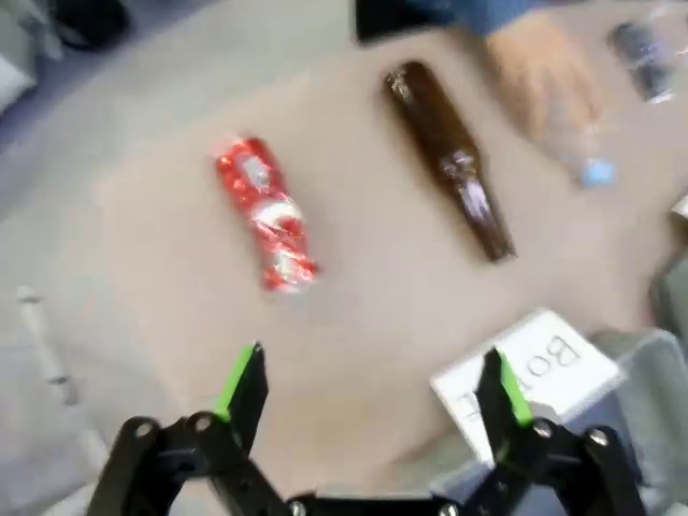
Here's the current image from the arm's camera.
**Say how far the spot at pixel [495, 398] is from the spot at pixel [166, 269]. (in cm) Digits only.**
32.0

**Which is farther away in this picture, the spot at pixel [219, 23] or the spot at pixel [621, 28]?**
spot at pixel [219, 23]

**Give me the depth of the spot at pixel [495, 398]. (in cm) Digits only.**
11.4

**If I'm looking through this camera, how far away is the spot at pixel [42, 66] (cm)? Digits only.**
125.1

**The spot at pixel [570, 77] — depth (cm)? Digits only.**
33.7

